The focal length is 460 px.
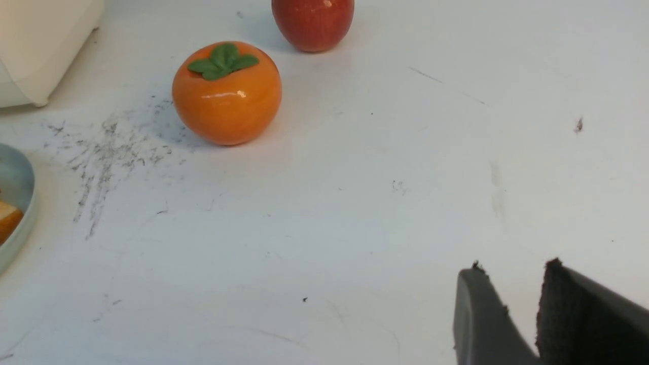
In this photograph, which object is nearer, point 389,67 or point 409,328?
point 409,328

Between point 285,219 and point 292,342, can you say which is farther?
point 285,219

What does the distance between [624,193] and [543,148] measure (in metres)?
0.06

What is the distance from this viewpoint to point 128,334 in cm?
25.1

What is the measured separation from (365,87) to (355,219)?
16.5 cm

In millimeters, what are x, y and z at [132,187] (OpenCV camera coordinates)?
(-149, -2, 340)

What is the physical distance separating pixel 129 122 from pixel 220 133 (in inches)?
4.54

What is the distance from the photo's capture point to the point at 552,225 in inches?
11.28

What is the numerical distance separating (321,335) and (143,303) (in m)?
0.11

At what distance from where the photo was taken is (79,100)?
43.8 cm

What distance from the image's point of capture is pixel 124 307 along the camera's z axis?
26.4cm

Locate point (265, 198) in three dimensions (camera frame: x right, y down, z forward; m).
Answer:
(-0.048, 0.005, 0.322)

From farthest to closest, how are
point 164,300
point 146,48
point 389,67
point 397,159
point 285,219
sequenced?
point 146,48 > point 389,67 > point 397,159 > point 285,219 > point 164,300

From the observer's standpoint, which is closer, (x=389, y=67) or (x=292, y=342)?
(x=292, y=342)

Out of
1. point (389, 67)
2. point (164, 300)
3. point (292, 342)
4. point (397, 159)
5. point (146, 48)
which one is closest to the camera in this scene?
point (292, 342)

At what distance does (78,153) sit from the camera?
37.7 centimetres

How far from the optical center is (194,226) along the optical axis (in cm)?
30.7

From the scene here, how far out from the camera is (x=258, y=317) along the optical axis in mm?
253

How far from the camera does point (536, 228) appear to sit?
0.936ft

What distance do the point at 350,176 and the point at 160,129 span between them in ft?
0.58

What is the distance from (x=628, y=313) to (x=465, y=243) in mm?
196

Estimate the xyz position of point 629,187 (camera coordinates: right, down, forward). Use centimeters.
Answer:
(19.5, -0.2, 30.5)

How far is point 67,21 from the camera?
45.2 cm
